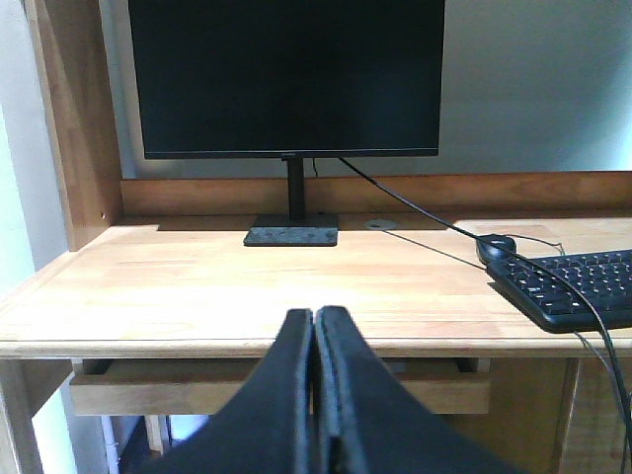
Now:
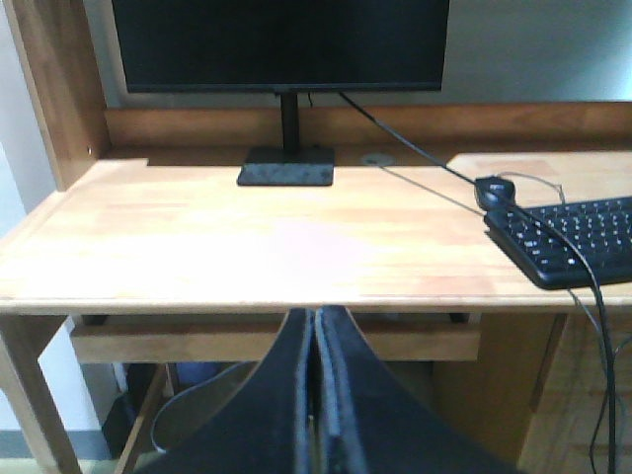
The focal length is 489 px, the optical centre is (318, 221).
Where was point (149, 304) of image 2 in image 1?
[152, 347]
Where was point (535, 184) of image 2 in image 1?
[535, 243]
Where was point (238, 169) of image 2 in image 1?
[245, 232]
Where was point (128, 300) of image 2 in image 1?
[131, 343]
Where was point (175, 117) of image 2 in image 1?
[187, 186]
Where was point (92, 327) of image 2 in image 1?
[92, 376]
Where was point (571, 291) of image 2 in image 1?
[578, 334]
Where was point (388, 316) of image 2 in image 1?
[394, 364]
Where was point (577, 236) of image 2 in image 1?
[579, 283]
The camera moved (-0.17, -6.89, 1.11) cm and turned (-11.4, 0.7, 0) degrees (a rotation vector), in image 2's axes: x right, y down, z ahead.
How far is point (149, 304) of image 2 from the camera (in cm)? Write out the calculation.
Same point in image 1: (152, 347)
Lens distortion: small
Corrected for the turn = (152, 347) rotated by (11.4, -0.7, 0) degrees = (150, 247)
Shift in y = 247 - 304 = -57 px
Pixels from centre = 247 - 221 = 26 px
Depth = (focal length * move down - pixels from centre * move ahead) / shift = (489 * (-6.89) - 26 * 1.11) / (-57) = (-3369.21 - 28.86) / (-57) = -3398.07 / (-57) = 59.6 cm
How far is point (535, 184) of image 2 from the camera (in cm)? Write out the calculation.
Same point in image 1: (535, 243)
Lens distortion: small
Corrected for the turn = (535, 243) rotated by (11.4, -0.7, 0) degrees = (530, 145)
Shift in y = 145 - 184 = -39 px
Pixels from centre = 145 - 221 = -76 px
Depth = (focal length * move down - pixels from centre * move ahead) / shift = (489 * (-6.89) - (-76) * 1.11) / (-39) = (-3369.21 - (-84.36)) / (-39) = -3284.85 / (-39) = 84.2 cm
